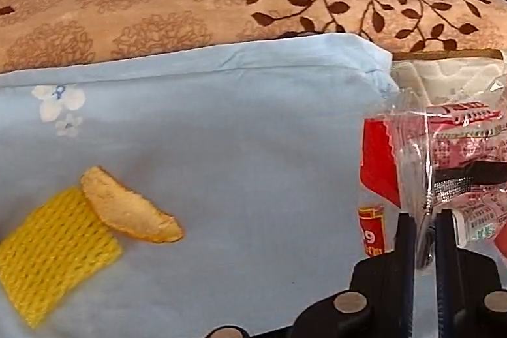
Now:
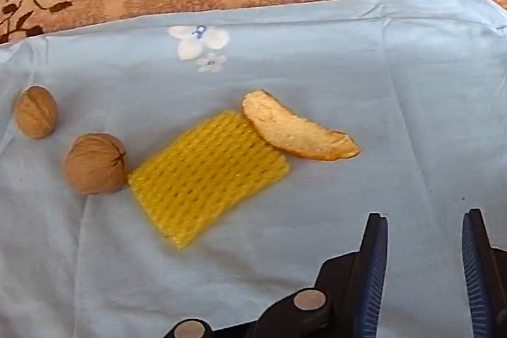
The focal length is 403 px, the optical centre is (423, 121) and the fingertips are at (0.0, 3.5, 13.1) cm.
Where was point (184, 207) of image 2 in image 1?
[33, 289]
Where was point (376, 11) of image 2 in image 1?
[233, 61]
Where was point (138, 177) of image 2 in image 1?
out of view
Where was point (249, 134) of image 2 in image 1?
[87, 213]
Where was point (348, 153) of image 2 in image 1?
[172, 237]
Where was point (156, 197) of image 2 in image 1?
[11, 277]
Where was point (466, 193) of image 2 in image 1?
[299, 274]
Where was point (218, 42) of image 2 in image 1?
[75, 103]
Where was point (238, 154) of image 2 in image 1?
[77, 235]
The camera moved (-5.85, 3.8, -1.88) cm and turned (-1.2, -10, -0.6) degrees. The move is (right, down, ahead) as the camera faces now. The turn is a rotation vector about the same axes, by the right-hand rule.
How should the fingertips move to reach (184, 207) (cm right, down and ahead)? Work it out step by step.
Same point in image 1: (33, 289)
Lens distortion: too large to triangulate
Depth ≈ 16.7 cm
Right of the camera ≈ -11.6 cm
Down from the camera ≈ 4.2 cm
From the fingertips = (right, down, depth) − fingertips = (-11.6, 4.2, 16.7) − (0.0, 3.5, 13.1) = (-11.6, 0.7, 3.6) cm
Is that point where the fingertips would close? no
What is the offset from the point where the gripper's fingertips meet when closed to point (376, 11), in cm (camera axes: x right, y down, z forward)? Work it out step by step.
Same point in image 1: (233, 61)
Lens distortion: too large to triangulate
Depth ≈ 33.8 cm
Right of the camera ≈ -4.1 cm
Down from the camera ≈ -9.5 cm
From the fingertips = (right, down, depth) − fingertips = (-4.1, -9.5, 33.8) − (0.0, 3.5, 13.1) = (-4.1, -13.0, 20.7) cm
Is that point where the fingertips would close? no
